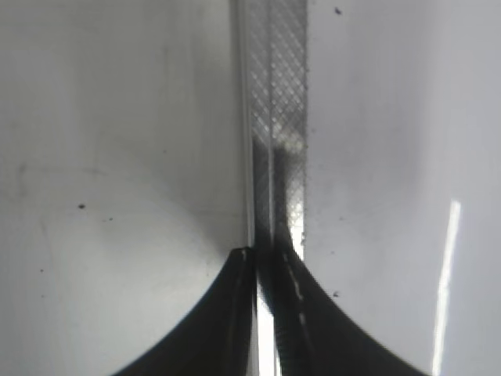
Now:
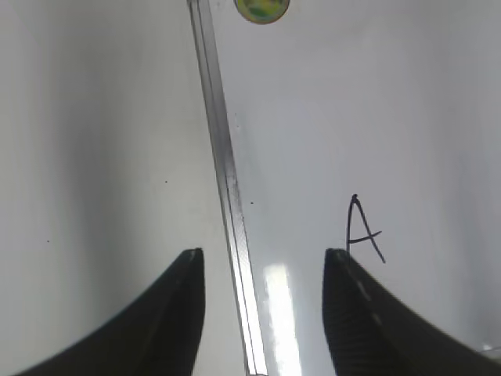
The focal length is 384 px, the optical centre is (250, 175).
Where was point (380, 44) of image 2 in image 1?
out of view
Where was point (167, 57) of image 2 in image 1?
out of view
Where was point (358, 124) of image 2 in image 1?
out of view
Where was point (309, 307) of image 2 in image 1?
out of view
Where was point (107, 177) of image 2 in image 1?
out of view
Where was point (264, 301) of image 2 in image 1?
out of view
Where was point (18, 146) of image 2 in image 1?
out of view
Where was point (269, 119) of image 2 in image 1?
[446, 38]
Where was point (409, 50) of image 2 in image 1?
out of view
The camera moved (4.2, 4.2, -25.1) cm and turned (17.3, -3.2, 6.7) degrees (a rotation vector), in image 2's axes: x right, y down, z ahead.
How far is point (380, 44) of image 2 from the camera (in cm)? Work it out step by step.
In image 1: out of view, so can't triangulate
Depth by eye ≈ 37.7 cm
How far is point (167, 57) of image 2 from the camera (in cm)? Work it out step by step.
In image 1: out of view, so can't triangulate
Depth by eye ≈ 36.3 cm
